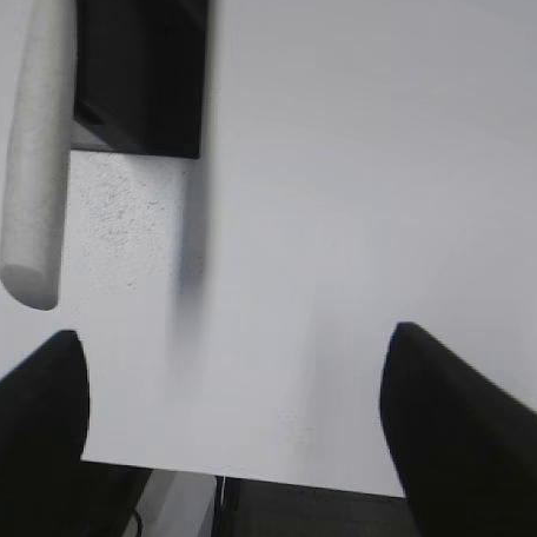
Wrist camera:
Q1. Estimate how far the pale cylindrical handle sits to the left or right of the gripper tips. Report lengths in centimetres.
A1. Left by 6 centimeters

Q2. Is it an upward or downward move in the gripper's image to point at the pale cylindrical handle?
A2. Up

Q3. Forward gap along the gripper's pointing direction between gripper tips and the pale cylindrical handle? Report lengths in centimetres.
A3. 10 centimeters

